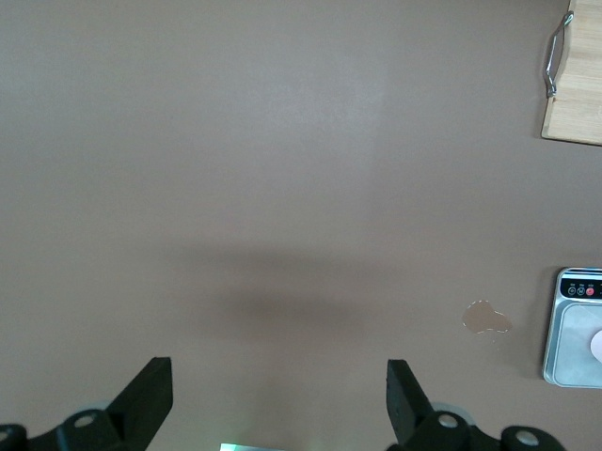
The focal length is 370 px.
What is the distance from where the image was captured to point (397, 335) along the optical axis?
2.022 feet

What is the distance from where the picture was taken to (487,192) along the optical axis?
0.573 m

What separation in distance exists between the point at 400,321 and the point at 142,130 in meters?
0.517

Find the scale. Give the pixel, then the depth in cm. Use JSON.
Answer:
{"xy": [570, 357], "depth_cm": 58.3}

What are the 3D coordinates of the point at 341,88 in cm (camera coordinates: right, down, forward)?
(5.7, -21.2, 54.7)

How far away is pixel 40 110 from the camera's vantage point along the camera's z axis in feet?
1.825

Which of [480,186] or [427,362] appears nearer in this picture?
[480,186]

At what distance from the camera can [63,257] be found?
1.960ft

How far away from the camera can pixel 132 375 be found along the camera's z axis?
63.3cm

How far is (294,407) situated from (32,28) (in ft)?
2.396

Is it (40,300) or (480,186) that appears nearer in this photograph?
(480,186)

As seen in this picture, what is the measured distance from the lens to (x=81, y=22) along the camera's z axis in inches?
21.00

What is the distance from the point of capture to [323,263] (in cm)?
59.6

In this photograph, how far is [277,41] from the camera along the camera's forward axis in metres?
0.536

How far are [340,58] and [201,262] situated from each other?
1.259 ft

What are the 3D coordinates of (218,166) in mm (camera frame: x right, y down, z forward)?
(-133, -98, 569)

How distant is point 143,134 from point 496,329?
65.7 centimetres

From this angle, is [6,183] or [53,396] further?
[53,396]
